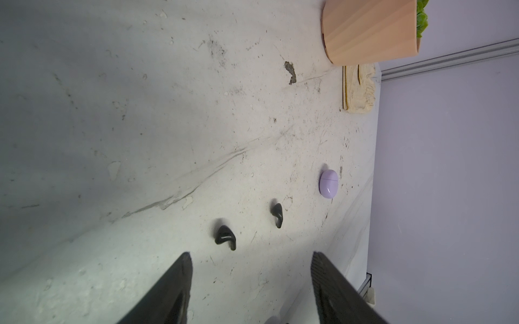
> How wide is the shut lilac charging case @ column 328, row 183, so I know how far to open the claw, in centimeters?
3.7 cm
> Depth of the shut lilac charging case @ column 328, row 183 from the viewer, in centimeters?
31.9 cm
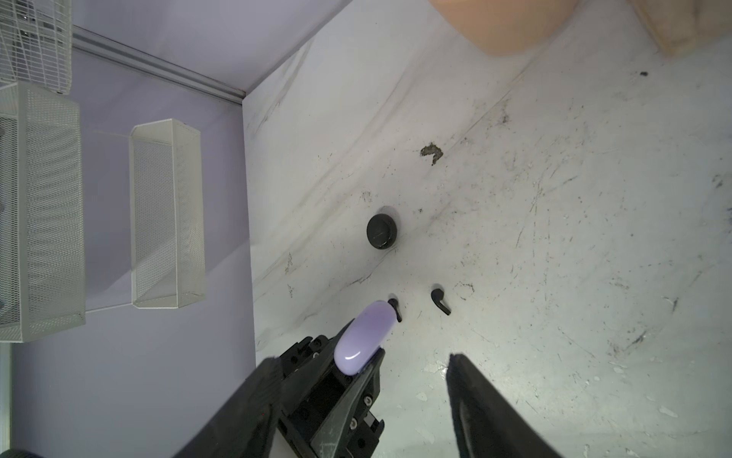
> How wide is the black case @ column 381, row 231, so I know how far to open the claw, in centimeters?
4.7 cm
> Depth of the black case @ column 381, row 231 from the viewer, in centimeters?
36.9 cm
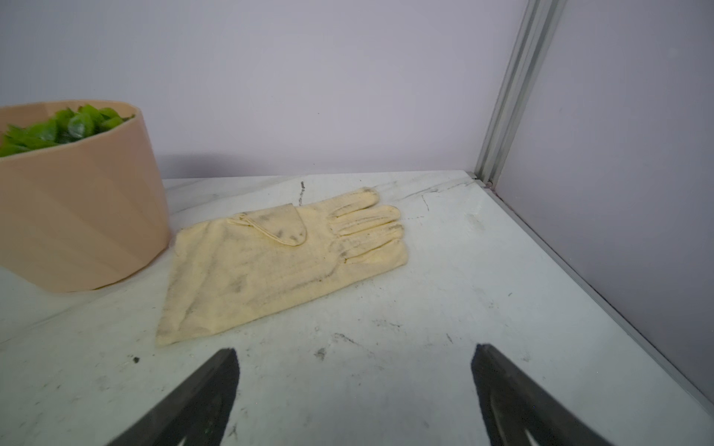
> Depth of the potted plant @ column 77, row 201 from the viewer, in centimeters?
17.3 cm
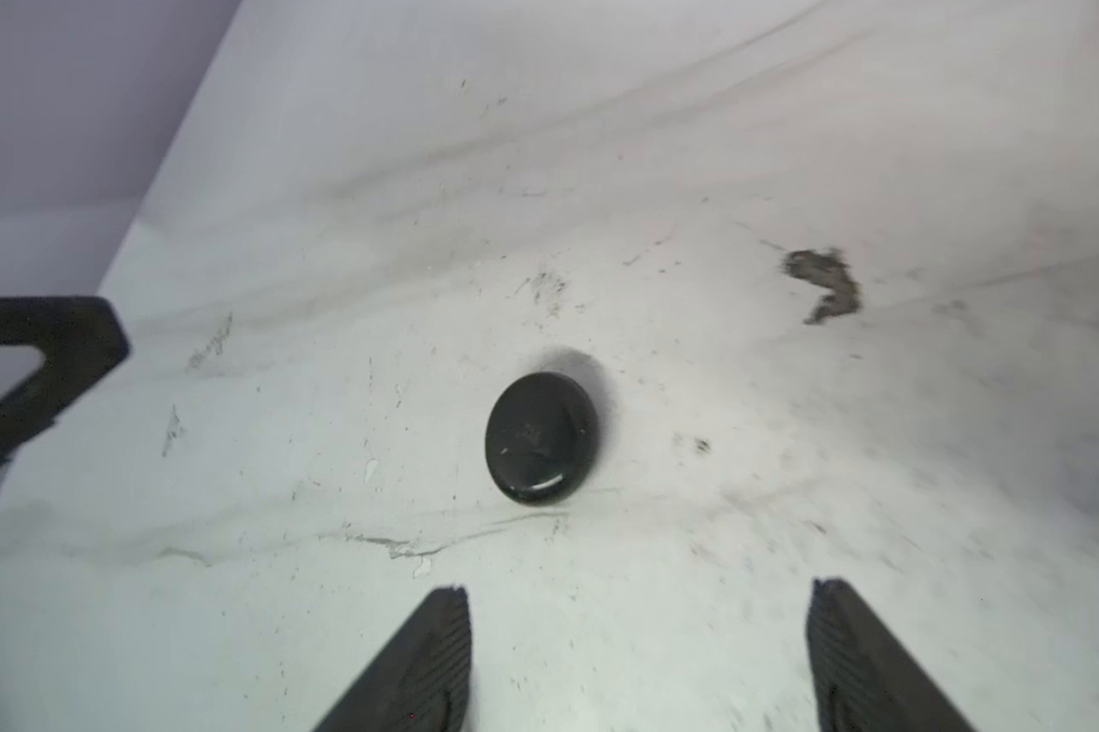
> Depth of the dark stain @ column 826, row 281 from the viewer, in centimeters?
21.5 cm
